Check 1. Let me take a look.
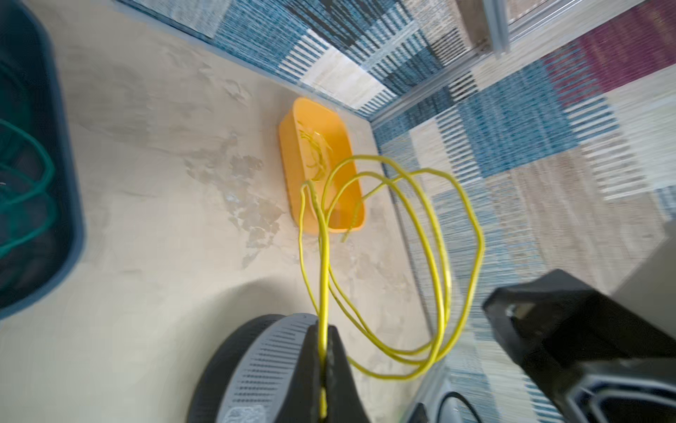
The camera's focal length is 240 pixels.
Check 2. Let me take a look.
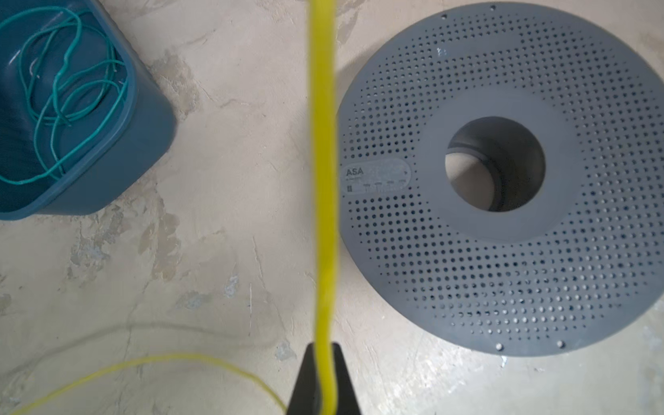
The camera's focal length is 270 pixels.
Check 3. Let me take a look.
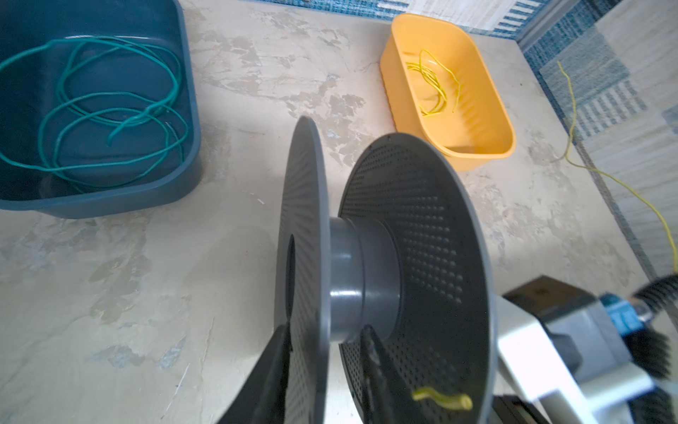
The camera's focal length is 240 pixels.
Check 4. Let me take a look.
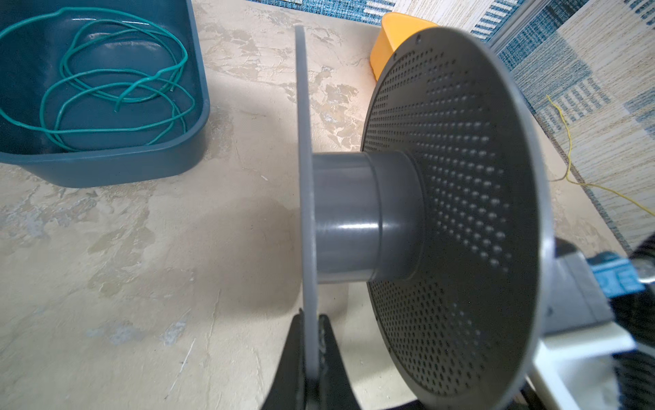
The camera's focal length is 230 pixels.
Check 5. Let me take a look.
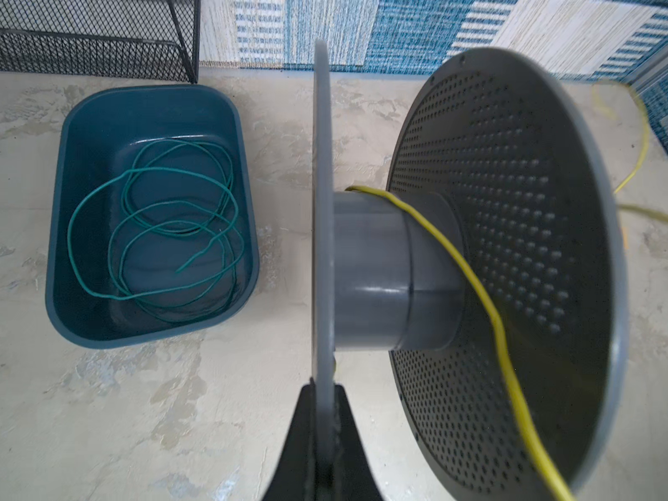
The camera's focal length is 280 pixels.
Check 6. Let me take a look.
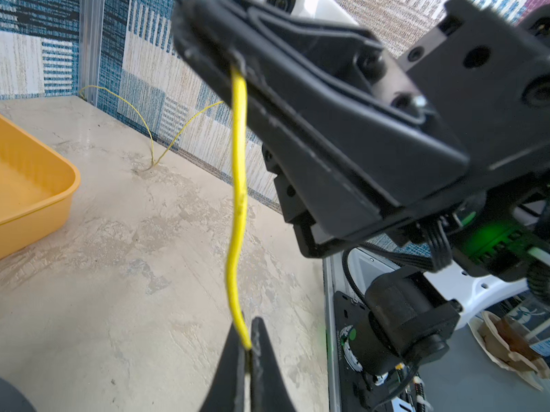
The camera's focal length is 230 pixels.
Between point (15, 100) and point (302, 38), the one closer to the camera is point (302, 38).
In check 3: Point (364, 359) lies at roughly 8.0 cm from the camera.
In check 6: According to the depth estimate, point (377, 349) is 30.6 cm from the camera.
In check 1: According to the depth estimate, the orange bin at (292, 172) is 41.6 cm from the camera.
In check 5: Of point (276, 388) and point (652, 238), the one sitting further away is point (652, 238).
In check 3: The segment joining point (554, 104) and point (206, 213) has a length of 79.1 cm.
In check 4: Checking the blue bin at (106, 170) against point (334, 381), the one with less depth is point (334, 381).
